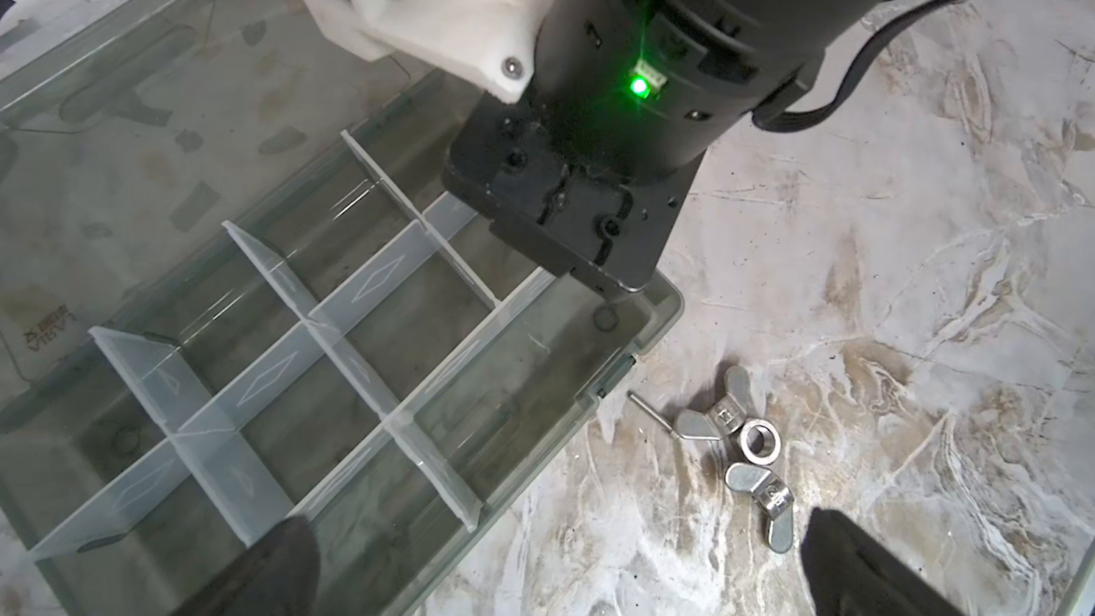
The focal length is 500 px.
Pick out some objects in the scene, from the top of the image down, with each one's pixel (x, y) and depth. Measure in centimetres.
- metal wing nut: [732, 410]; 28.5 cm
- metal wing nut: [768, 491]; 28.2 cm

